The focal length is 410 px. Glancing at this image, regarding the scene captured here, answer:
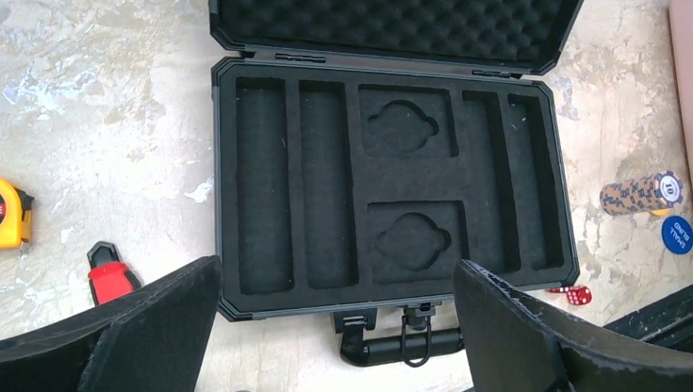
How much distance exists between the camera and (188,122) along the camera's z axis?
36.6 centimetres

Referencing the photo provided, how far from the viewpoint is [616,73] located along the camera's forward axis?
51.7 centimetres

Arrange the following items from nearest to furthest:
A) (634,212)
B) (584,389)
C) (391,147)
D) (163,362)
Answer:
(584,389), (163,362), (391,147), (634,212)

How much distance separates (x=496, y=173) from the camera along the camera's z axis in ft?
1.307

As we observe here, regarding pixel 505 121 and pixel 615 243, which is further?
pixel 615 243

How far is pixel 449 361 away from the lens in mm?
390

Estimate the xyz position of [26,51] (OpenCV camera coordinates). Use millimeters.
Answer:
(-266, -121, 343)

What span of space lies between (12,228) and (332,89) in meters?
0.267

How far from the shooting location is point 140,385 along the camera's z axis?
0.303 feet

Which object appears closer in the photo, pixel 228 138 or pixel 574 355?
pixel 574 355

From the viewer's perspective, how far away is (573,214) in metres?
0.460

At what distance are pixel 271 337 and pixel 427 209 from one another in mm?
177

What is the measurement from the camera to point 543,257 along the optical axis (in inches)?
15.76

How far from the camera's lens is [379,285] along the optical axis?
33.1 centimetres

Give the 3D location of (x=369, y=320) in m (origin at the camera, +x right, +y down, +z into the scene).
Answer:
(0.018, 0.101, 0.328)

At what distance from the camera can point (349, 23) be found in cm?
35.8

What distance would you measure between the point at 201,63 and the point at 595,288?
48.0cm

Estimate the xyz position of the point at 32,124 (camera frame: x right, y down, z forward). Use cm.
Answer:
(-25.5, -5.8, 33.4)

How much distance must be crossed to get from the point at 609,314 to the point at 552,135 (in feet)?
0.718

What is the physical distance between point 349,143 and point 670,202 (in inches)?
13.67

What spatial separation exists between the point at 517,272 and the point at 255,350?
243 mm

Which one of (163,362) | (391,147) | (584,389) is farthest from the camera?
(391,147)
